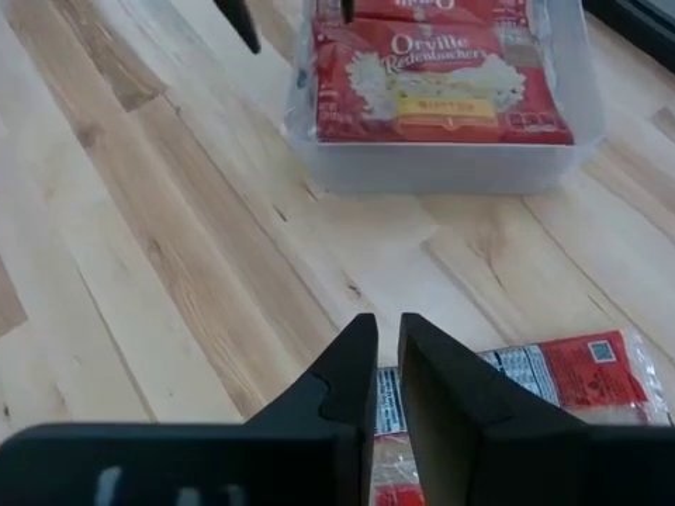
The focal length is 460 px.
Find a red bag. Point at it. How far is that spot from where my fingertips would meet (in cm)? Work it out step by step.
Where the fingertips would meet: pixel (389, 334), depth ≈ 10.9 cm
Red bag: pixel (422, 83), depth ≈ 28.5 cm
Forward = object depth − fingertip depth = 28.5 − 10.9 = 17.6 cm
Right of the fingertips ≈ 3.8 cm
Down from the fingertips ≈ -12.7 cm
Straight-line distance = √(forward² + right² + down²) = √(17.6² + 3.8² + (-12.7)²) = 22.0 cm
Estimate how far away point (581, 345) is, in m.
0.263
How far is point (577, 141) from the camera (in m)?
0.275
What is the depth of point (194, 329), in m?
0.297
